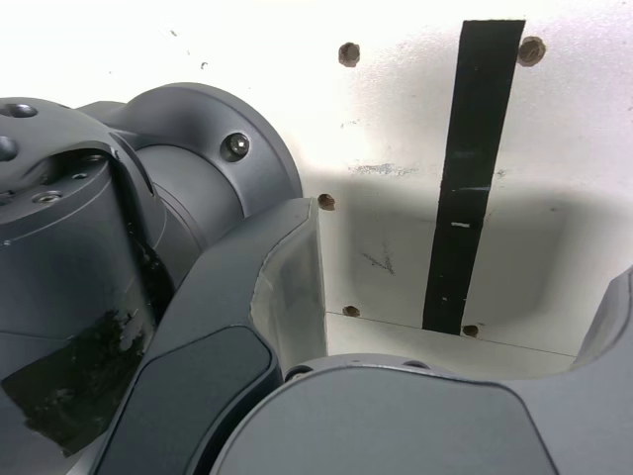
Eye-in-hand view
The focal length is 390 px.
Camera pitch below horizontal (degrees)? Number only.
53
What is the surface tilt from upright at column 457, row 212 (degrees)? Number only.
90
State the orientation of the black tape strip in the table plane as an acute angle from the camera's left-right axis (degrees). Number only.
87
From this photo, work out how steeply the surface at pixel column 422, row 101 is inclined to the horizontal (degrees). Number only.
0
